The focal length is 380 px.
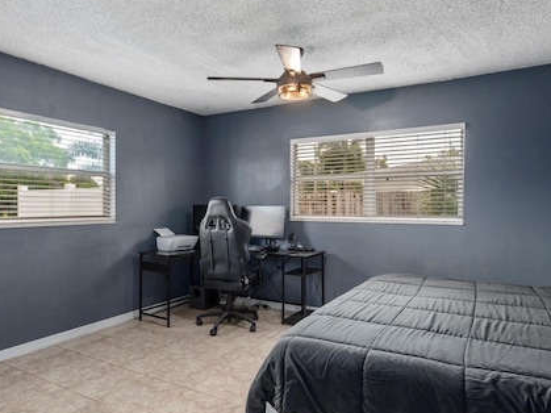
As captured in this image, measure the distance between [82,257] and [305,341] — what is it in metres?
2.80

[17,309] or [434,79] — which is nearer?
[17,309]

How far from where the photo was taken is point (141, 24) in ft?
8.53

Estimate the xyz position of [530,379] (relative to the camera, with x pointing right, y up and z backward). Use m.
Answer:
(0.91, -0.62, -1.38)

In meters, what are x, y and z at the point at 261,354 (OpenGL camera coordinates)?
(-0.13, -1.25, -3.23)

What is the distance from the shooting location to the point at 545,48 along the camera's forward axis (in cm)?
302

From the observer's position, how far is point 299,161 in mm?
4620

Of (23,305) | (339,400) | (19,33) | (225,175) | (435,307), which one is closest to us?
(339,400)

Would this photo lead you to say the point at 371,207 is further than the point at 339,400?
Yes

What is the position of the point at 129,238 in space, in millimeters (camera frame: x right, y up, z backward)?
(-1611, -355, -4188)

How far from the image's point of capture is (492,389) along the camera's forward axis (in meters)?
1.37

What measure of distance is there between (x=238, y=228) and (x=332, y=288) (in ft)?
4.54

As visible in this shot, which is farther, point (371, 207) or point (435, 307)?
point (371, 207)

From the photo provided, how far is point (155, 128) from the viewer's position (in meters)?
4.51

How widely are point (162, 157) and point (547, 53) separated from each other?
12.8 feet

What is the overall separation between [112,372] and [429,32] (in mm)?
3416

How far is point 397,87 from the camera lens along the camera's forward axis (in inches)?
157

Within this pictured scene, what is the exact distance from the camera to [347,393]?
157 cm

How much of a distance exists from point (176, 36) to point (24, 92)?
1519mm

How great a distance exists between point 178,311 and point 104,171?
1.80m

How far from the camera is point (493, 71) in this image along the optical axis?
3551 millimetres

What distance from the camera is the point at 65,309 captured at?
139 inches

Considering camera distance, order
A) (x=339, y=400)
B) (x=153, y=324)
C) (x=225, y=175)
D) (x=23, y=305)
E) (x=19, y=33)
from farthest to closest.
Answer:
(x=225, y=175), (x=153, y=324), (x=23, y=305), (x=19, y=33), (x=339, y=400)
